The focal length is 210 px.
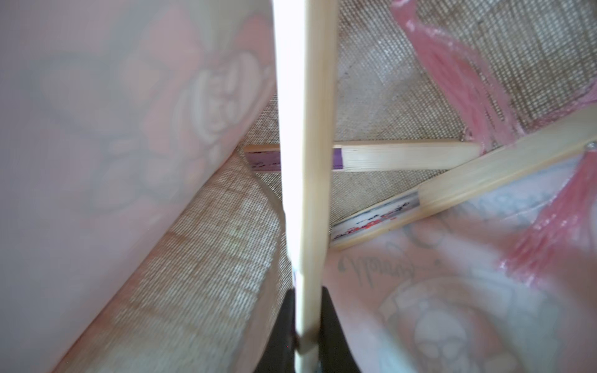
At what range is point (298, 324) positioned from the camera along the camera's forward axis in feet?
0.24

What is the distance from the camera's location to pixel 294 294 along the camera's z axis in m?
0.09

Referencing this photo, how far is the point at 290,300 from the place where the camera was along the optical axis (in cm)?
8.7

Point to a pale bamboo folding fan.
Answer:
(305, 129)

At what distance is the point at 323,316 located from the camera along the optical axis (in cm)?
7.8

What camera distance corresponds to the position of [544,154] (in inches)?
5.23

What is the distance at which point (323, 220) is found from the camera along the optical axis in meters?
0.06

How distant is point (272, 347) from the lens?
2.55 inches

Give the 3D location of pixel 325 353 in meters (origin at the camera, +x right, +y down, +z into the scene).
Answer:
(0.007, 0.048, 0.064)

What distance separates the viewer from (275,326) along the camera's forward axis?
74 millimetres
